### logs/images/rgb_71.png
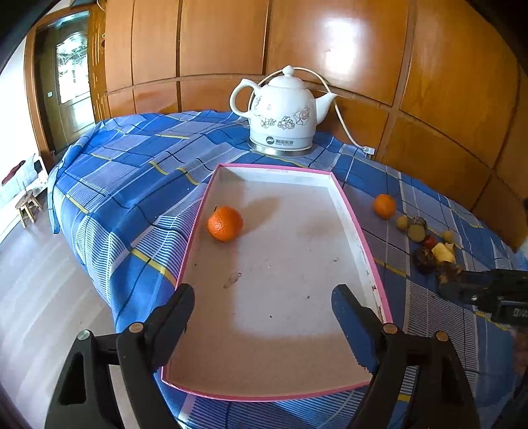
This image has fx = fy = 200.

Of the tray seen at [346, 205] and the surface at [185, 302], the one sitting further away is the tray seen at [346, 205].
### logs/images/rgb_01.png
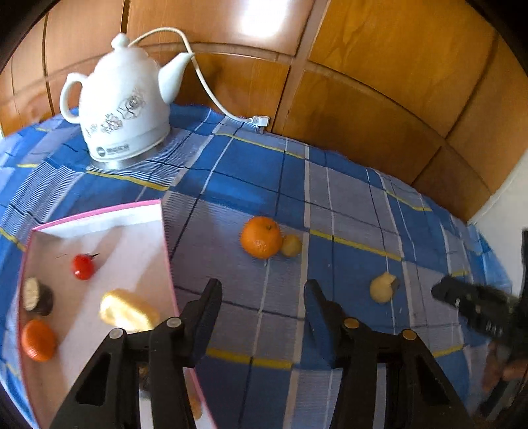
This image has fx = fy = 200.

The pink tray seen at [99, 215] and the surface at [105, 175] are 4.1in apart.
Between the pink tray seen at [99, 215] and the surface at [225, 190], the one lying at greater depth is the surface at [225, 190].
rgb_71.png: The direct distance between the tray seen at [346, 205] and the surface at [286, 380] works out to 8.7in.
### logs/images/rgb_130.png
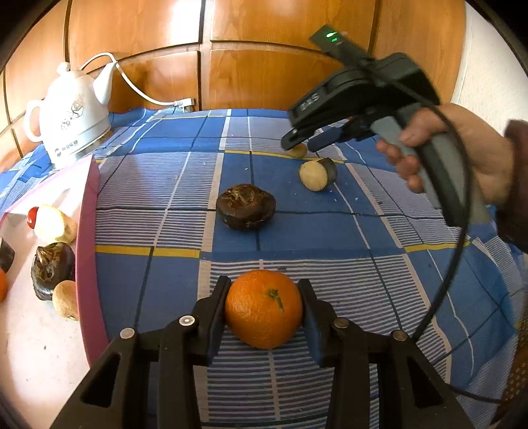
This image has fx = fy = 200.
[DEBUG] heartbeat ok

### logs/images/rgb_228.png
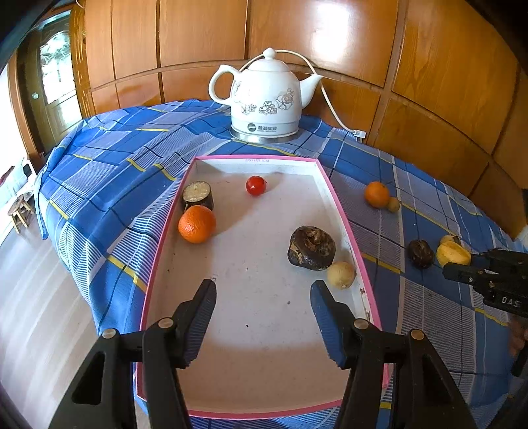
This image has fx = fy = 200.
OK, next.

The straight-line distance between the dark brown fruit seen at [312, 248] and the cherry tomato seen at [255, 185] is 4.5in.
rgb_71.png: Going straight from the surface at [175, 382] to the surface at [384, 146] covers 25.3in.
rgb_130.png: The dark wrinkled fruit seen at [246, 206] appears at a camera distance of 5.7in.
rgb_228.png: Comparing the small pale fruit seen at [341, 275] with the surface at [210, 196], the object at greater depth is the surface at [210, 196].
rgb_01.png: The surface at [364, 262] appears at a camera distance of 9.5in.
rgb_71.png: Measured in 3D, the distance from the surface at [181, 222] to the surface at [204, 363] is 6.2in.
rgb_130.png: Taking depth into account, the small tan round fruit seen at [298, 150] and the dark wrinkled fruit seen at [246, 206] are 5.5in apart.
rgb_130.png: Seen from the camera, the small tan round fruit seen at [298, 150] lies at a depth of 9.5in.
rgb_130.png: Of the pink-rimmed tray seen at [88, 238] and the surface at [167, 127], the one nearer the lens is the pink-rimmed tray seen at [88, 238].
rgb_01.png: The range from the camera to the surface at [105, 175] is 8.7in.
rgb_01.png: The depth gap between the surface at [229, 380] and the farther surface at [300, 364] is 0.8in.
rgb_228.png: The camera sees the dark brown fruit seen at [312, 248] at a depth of 7.3in.
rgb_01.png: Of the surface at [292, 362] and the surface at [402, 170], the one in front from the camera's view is the surface at [292, 362].
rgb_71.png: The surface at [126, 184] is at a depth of 11.5in.
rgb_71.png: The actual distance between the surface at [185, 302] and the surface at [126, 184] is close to 12.0in.
